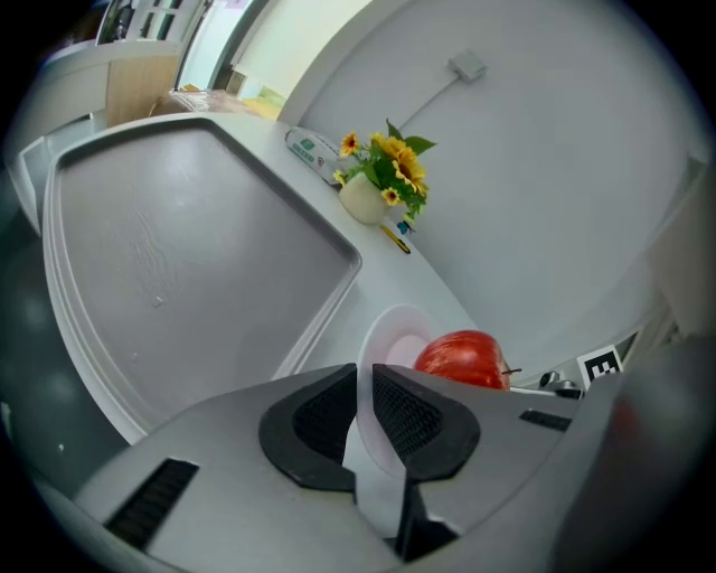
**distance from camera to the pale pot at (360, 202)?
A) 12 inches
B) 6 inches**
A

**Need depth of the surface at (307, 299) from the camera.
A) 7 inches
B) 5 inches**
A

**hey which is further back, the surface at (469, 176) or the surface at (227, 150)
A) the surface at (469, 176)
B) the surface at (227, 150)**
A

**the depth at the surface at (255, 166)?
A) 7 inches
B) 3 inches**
A

